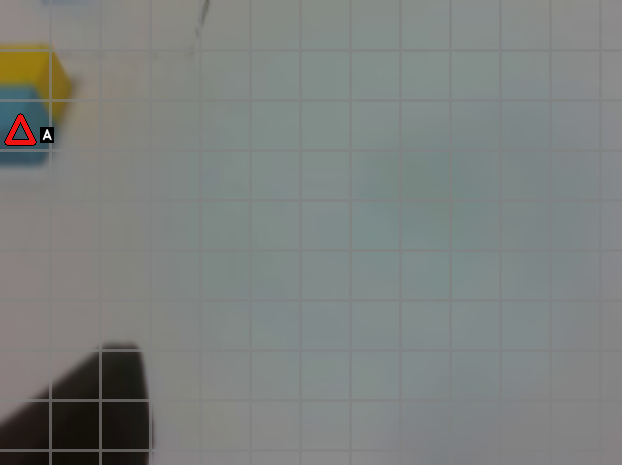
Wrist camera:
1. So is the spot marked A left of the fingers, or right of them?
Left
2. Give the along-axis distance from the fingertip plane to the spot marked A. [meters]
0.262 m
